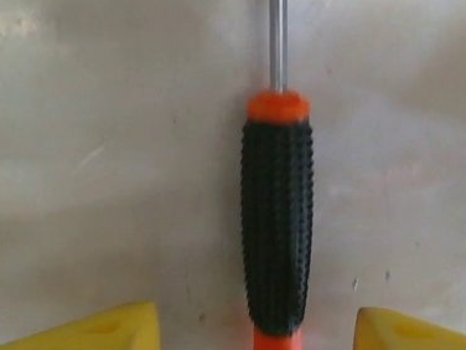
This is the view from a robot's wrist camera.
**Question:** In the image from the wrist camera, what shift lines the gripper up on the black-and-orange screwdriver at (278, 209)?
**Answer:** right by 3 mm / up by 25 mm

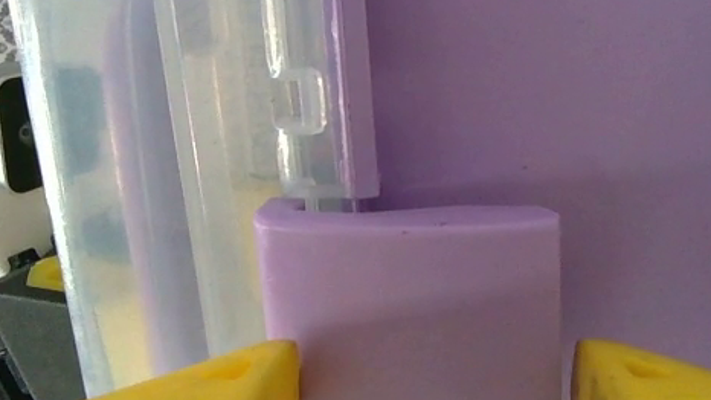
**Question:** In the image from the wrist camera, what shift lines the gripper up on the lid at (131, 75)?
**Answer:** left by 51 mm / up by 39 mm

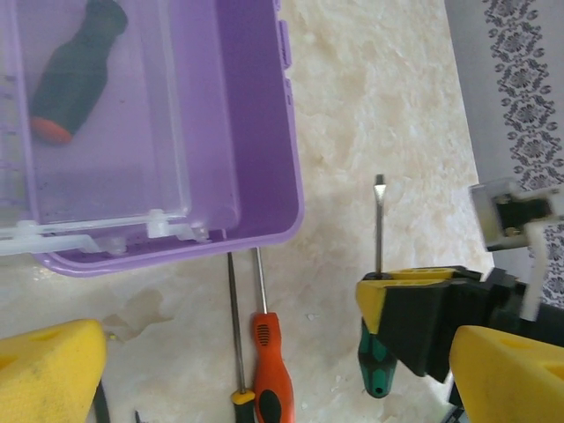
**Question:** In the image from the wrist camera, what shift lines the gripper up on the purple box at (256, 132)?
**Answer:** left by 17 mm / up by 12 mm

